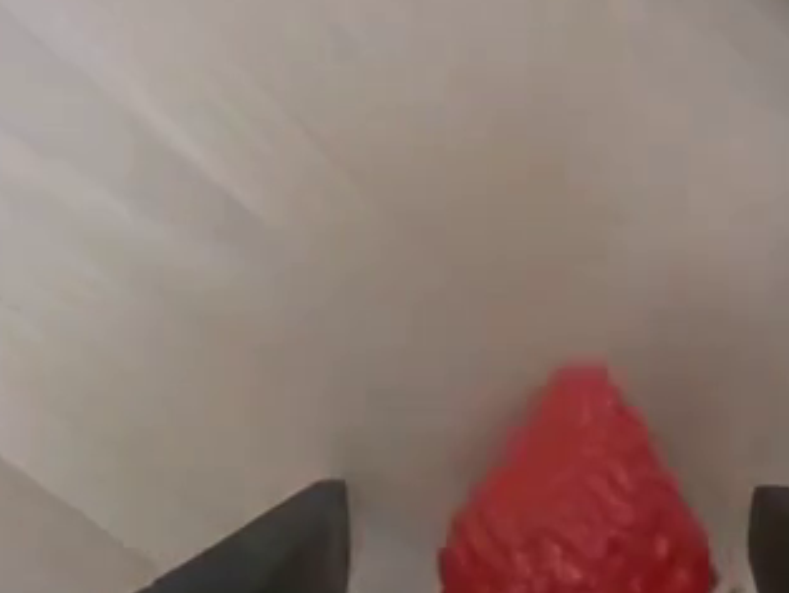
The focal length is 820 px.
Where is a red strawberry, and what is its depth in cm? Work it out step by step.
Position in the image: (578, 571)
Opposite edges: (465, 507), (686, 507)
Apparent size = 686 - 465 = 221 px
Actual size ≈ 2.6 cm
Depth = focal length · actual size / apparent size = 820 · 2.6 / 221 = 9.6 cm
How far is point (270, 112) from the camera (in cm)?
9.5
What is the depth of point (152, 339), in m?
0.101
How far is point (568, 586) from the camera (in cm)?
9.3
